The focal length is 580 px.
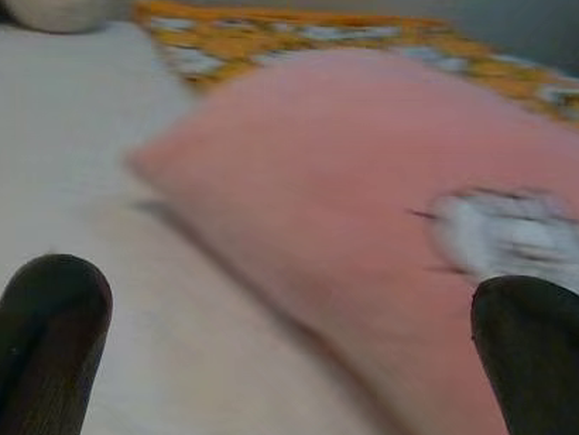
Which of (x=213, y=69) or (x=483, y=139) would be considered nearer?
(x=483, y=139)

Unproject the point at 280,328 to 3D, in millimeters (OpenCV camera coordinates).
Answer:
(-7, 77, 400)

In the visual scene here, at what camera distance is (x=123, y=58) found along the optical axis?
91.2 centimetres

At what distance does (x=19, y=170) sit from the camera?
55.4cm

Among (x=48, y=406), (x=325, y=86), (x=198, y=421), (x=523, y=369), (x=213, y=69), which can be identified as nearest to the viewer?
(x=48, y=406)

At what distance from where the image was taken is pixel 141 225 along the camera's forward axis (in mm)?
490

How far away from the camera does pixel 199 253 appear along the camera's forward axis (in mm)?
464

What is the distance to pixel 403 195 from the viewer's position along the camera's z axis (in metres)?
0.328

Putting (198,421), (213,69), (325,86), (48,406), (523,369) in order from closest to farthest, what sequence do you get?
(48,406)
(523,369)
(198,421)
(325,86)
(213,69)

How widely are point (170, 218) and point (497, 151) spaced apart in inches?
10.96

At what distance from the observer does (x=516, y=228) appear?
0.307 meters

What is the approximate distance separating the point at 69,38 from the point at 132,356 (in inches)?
31.15

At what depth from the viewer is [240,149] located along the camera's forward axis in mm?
411

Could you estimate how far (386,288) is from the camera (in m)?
0.306

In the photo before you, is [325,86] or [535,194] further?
[325,86]

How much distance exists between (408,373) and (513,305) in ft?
0.688

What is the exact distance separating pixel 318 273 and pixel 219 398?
0.309 feet

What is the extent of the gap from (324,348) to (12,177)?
347mm

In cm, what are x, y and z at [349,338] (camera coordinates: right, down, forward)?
(3.3, 6.9, 33.0)

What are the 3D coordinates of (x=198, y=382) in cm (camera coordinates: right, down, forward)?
(-5.5, 10.0, 34.5)

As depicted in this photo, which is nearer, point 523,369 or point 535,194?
point 523,369

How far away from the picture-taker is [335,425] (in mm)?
335

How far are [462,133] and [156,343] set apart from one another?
0.756ft
